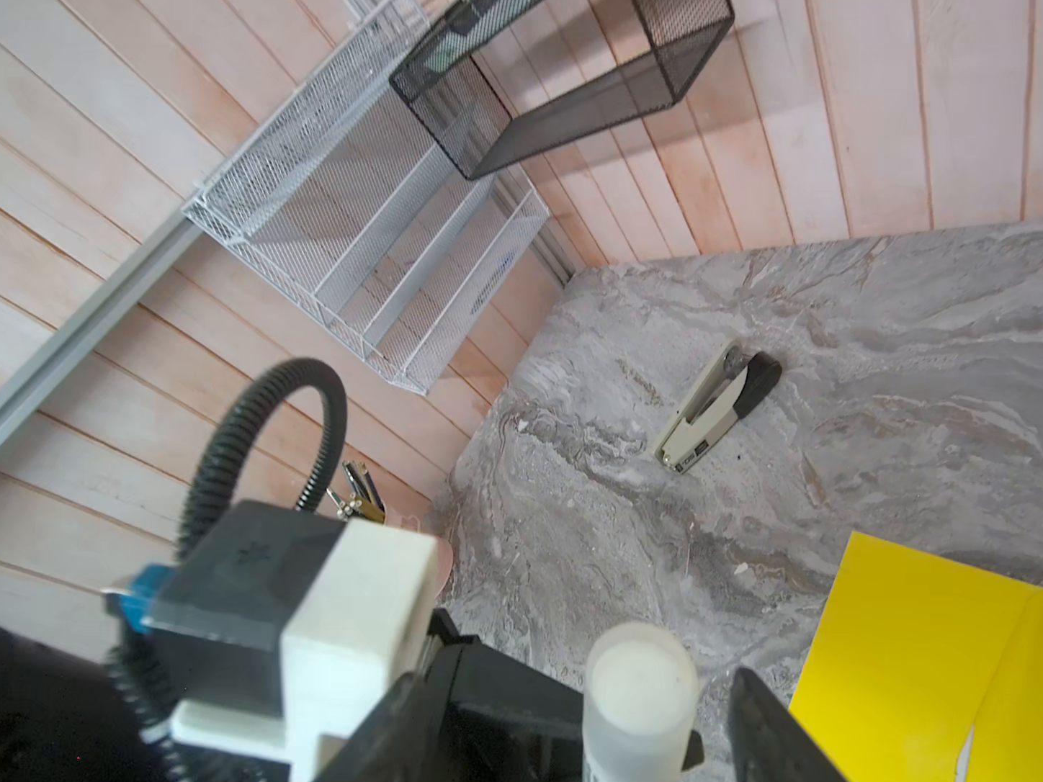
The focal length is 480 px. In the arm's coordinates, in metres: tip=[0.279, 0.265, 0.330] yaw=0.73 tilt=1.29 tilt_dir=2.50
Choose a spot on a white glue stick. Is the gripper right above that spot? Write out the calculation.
White glue stick: pixel (633, 723)
Where the gripper would land: (613, 717)
Gap right in the image: about 0.005 m
Gap up in the image: about -0.002 m
Image right, in the arm's axes = (cos(yaw), sin(yaw)) = (cos(0.73), sin(0.73)) = (0.745, 0.667)
Image up, in the arm's axes = (-sin(yaw), cos(yaw)) = (-0.667, 0.745)
Move = gap right * image right + gap up * image up = 0.005 * (0.745, 0.667) + (-0.002) * (-0.667, 0.745) = (0.005, 0.002) m
New position = tip + move = (0.279, 0.265) + (0.005, 0.002) = (0.284, 0.267) m
Length of the move = sqrt(0.005^2 + 0.002^2) = 0.005 m
Lined up (within 0.02 m)? 0.005 < 0.02, so yes
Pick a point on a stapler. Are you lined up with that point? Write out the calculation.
Stapler: pixel (717, 409)
Where the gripper would land: (613, 717)
Gap right in the image: about -0.013 m, ignoring height (the point only appears right of the landing spot because of the viewpoint)
Gap up in the image: about 0.315 m
Image right, in the arm's axes = (cos(yaw), sin(yaw)) = (cos(0.73), sin(0.73)) = (0.745, 0.667)
Image up, in the arm's axes = (-sin(yaw), cos(yaw)) = (-0.667, 0.745)
Move = gap right * image right + gap up * image up = -0.013 * (0.745, 0.667) + 0.315 * (-0.667, 0.745) = (-0.220, 0.226) m
New position = tip + move = (0.279, 0.265) + (-0.220, 0.226) = (0.059, 0.491) m
Length of the move = sqrt((-0.220)^2 + 0.226^2) = 0.315 m
Lined up (within 0.02 m)? 0.315 >= 0.02, so no
